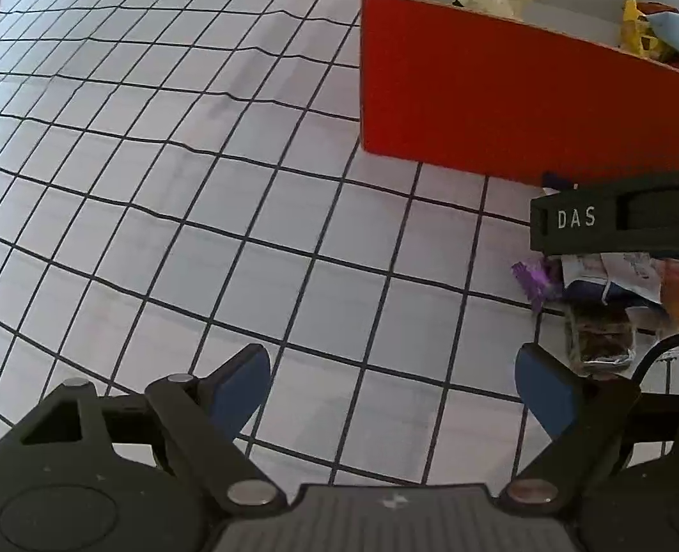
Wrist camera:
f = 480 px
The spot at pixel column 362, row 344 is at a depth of 220 mm.
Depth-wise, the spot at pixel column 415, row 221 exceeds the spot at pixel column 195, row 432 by 167 mm.
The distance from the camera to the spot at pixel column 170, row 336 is 225 mm.
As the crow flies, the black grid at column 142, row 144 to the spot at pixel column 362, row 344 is 188 mm.
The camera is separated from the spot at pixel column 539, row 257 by 224 mm.
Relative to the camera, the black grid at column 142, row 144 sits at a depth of 281 mm.
